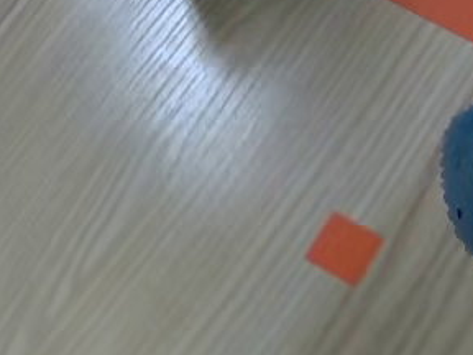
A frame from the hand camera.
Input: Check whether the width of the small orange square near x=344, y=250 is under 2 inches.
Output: yes
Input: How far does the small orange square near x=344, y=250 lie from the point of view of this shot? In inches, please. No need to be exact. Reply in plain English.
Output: I'd estimate 9 inches.
